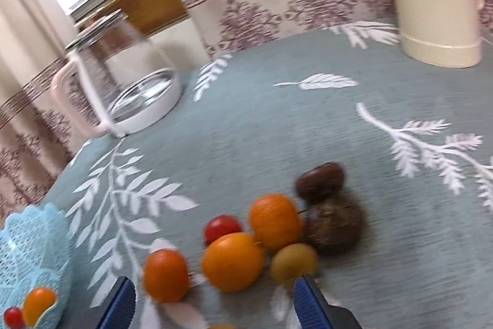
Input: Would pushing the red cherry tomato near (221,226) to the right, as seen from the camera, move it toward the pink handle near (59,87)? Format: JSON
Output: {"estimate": "no"}
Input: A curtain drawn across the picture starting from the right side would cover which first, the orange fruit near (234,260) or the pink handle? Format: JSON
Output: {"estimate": "the orange fruit"}
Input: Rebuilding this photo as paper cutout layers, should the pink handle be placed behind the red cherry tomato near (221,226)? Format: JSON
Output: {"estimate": "yes"}
